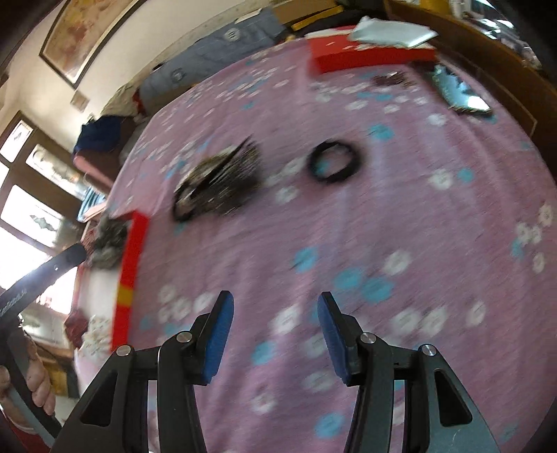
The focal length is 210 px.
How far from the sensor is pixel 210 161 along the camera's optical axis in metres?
0.26

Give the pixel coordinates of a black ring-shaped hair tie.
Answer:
(334, 162)

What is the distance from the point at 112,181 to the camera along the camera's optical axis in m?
1.43

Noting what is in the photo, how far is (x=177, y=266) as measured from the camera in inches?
9.29

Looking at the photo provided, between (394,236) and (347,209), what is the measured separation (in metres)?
0.05

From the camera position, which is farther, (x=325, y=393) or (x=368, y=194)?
(x=368, y=194)

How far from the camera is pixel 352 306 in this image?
147mm

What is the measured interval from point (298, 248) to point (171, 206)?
0.21 meters

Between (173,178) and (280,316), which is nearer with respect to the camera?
(280,316)

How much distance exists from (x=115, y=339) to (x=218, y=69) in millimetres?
1695

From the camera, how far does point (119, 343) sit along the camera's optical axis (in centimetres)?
21.4

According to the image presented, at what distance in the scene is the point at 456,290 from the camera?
115 mm

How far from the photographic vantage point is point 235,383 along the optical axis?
0.15m

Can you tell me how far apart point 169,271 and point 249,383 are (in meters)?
0.16

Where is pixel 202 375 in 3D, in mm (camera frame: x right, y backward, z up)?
(-25, -61, -47)

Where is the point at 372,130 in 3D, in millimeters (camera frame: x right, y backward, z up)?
(108, -198, 122)

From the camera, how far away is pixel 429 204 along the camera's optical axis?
0.485 ft

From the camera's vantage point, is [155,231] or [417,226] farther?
[155,231]
